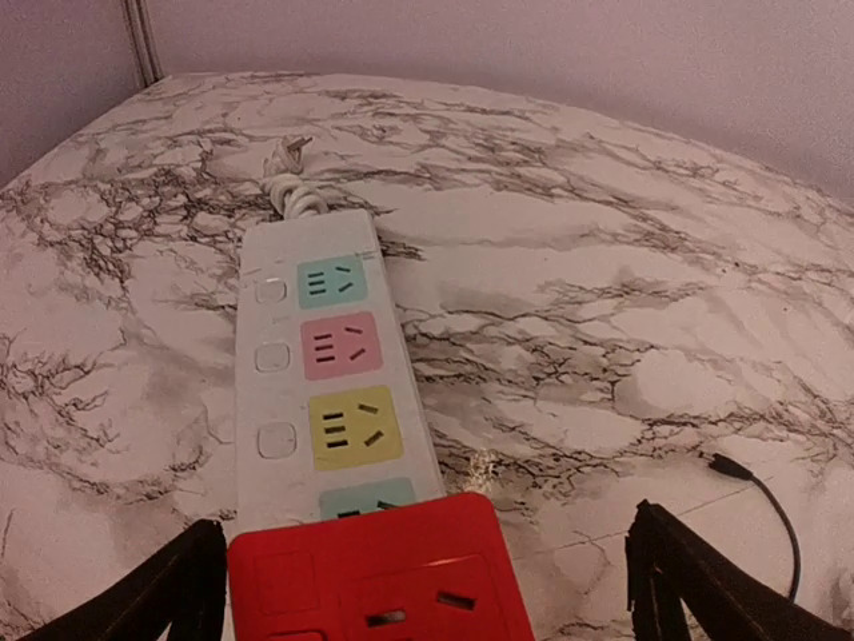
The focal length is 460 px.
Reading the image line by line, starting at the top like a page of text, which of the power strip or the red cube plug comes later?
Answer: the red cube plug
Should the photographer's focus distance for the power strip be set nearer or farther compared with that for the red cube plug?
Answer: farther
